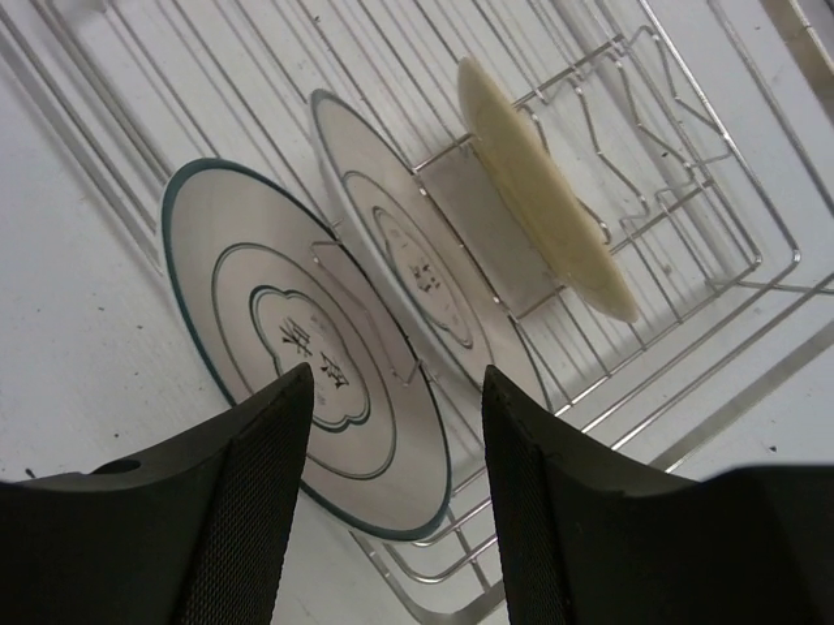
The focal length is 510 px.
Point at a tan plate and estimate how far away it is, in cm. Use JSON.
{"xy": [534, 189], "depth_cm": 19.6}
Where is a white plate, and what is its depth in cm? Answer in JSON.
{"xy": [274, 296], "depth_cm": 22.4}
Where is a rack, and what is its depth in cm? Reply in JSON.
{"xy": [146, 87], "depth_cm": 30.7}
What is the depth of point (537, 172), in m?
0.189
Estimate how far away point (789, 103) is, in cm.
35.5
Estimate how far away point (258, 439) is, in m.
0.096
